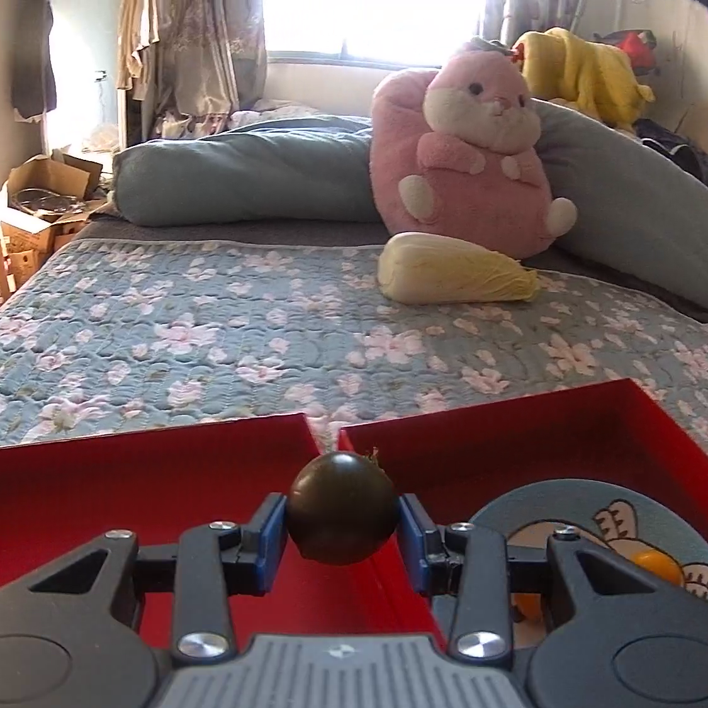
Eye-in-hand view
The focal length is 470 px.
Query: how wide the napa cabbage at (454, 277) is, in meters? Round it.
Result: It's about 0.07 m across.
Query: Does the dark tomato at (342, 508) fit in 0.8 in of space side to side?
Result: No
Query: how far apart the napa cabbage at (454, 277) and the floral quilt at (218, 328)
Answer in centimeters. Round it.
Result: Close to 27 cm.
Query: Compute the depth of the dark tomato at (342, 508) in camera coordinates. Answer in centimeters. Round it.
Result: It's about 13 cm away.
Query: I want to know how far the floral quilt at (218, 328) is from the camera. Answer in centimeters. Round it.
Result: The floral quilt at (218, 328) sits about 45 cm away.
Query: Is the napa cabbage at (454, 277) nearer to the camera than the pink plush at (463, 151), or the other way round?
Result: The napa cabbage is closest.
